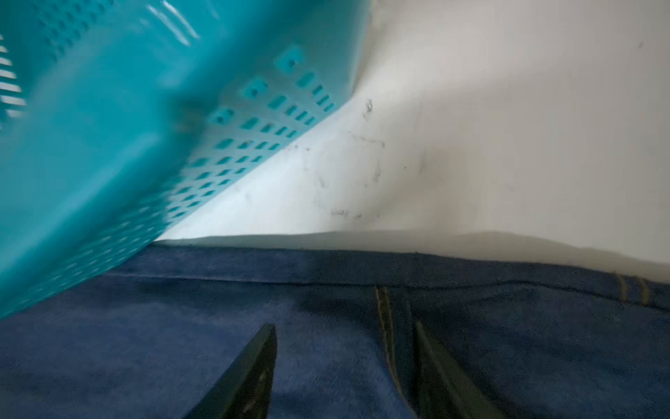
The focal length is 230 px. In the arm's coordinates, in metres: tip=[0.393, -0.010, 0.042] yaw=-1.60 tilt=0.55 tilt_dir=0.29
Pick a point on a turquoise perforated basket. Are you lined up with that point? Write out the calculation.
Turquoise perforated basket: pixel (105, 153)
Going straight down, the gripper lands at: (347, 314)
Error right in the image ≈ -0.041 m
Error up in the image ≈ 0.059 m
Image right, in the arm's axes = (cos(yaw), sin(yaw)) = (cos(-1.60), sin(-1.60)) = (-0.029, -1.000)
Image up, in the arm's axes = (-sin(yaw), cos(yaw)) = (1.000, -0.029)
Move = error right · image right + error up · image up = -0.041 · (-0.029, -1.000) + 0.059 · (1.000, -0.029) = (0.060, 0.039) m
Target = tip + move = (0.393, -0.010) + (0.060, 0.039) = (0.453, 0.029) m
Length of the move = √(0.060² + 0.039²) = 0.072 m
Lined up (within 0.02 m)? 0.072 ≥ 0.02, so no
